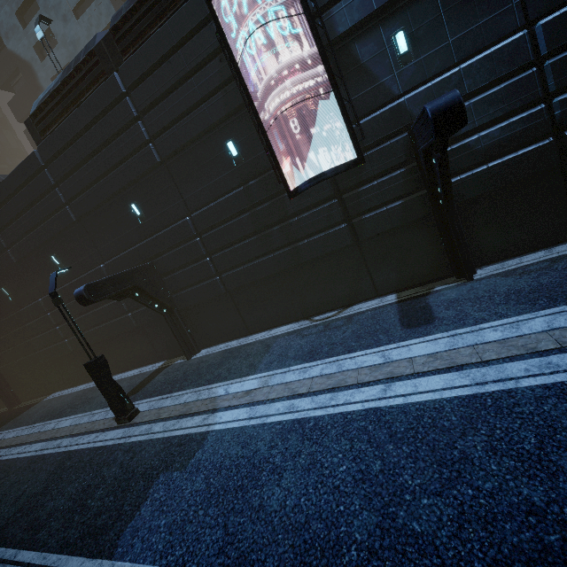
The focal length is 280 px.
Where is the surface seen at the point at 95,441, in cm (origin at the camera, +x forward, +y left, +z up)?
(956, 635, -533)

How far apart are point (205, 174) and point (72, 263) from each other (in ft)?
31.9

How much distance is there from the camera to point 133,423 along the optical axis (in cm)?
962

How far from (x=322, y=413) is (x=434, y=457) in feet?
7.76

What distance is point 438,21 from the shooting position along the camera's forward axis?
7879 mm

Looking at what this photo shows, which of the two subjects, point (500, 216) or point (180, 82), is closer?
point (500, 216)

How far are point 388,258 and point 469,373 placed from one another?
557cm

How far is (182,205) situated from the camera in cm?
1211

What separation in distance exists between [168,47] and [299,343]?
1143 centimetres

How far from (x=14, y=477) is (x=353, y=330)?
12420mm

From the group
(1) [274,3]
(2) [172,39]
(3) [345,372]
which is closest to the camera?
(3) [345,372]

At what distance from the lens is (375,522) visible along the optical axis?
3688mm

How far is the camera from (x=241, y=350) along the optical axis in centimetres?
1181

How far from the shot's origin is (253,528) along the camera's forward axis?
431 cm

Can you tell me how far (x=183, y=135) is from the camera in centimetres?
1090

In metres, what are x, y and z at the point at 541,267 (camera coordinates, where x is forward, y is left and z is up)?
(7.81, -7.11, 0.43)

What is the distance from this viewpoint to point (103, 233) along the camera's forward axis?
45.7ft

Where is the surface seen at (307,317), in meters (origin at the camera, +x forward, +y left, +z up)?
(12.10, -1.04, -1.46)

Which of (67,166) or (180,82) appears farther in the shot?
(67,166)

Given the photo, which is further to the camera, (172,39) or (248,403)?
(172,39)

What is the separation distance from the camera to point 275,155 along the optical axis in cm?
968

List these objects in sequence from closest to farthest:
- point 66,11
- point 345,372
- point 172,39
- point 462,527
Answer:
point 462,527, point 345,372, point 172,39, point 66,11

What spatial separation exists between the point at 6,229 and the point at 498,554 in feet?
73.7
